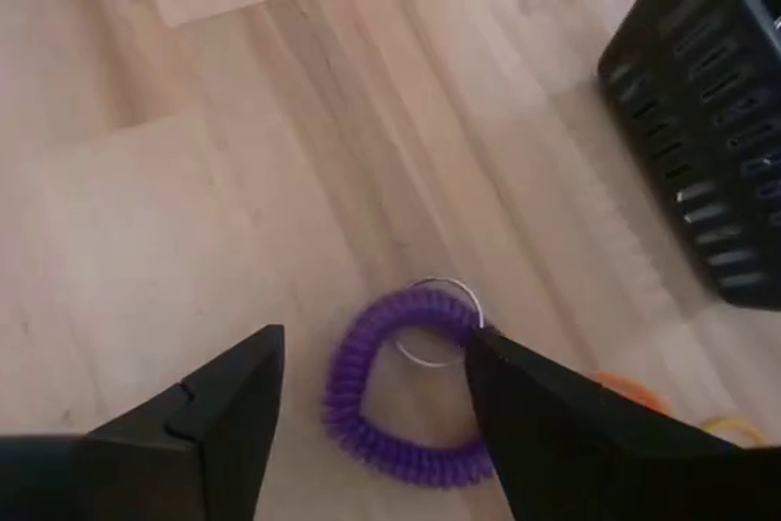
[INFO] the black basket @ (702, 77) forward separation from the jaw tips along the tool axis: 2.4 centimeters
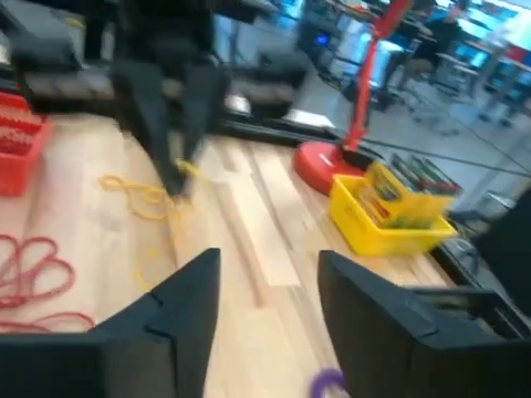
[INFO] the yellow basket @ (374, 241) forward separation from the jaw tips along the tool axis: 30.5 centimeters
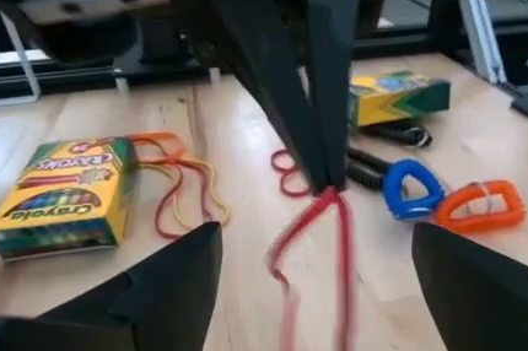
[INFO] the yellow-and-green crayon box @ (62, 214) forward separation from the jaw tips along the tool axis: 12.4 centimeters
